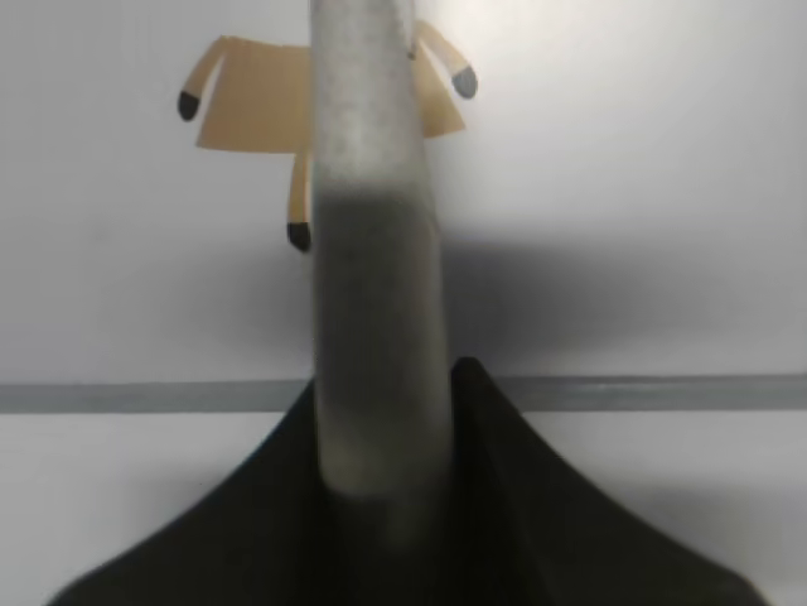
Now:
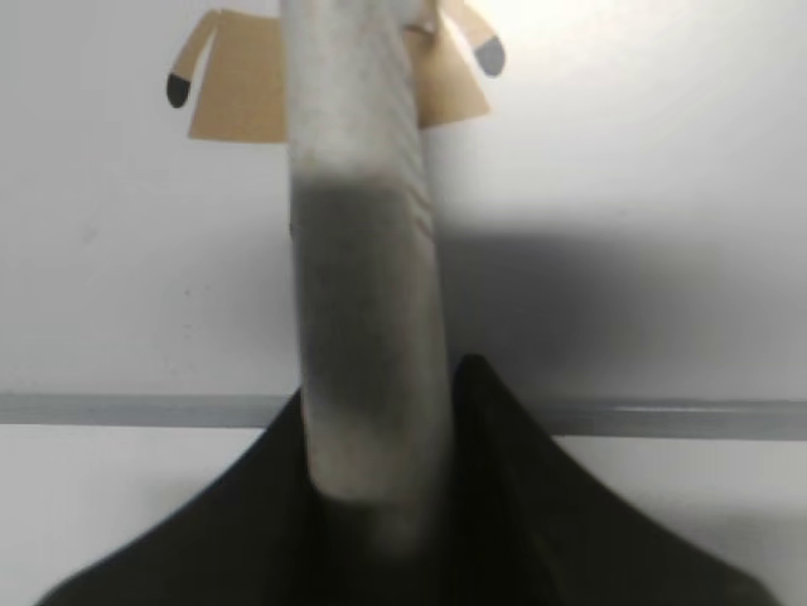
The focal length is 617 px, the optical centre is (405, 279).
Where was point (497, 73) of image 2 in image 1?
[471, 96]
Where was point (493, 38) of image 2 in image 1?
[467, 67]
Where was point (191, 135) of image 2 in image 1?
[199, 145]
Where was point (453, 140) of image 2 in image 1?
[433, 153]
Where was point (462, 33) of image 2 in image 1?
[441, 62]
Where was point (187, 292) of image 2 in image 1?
[192, 287]
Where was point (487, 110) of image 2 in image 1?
[462, 128]
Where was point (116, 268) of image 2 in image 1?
[127, 265]
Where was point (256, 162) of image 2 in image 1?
[259, 170]
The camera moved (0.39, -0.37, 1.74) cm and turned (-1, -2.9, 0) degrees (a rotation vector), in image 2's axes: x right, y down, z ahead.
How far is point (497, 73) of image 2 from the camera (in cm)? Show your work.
Match in image 1: (471, 96)
Lens distortion: small
Corrected for the turn = (471, 96) rotated by (1, 2.9, 0) degrees = (503, 83)
Parallax in y = 83 - 73 = 10 px
Pixels from centre = 83 - 279 = -196 px
Depth = (focal length * move down - pixels from centre * move ahead) / parallax = (617 * (-0.37) - (-196) * 1.74) / 10 = (-228.29 - (-341.04)) / 10 = 112.75 / 10 = 11.3 cm
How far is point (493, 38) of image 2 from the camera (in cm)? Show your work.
Match in image 1: (467, 67)
Lens distortion: small
Corrected for the turn = (467, 67) rotated by (1, 2.9, 0) degrees = (499, 53)
Parallax in y = 53 - 38 = 15 px
Pixels from centre = 53 - 279 = -226 px
Depth = (focal length * move down - pixels from centre * move ahead) / parallax = (617 * (-0.37) - (-226) * 1.74) / 15 = (-228.29 - (-393.24)) / 15 = 164.95 / 15 = 11.0 cm
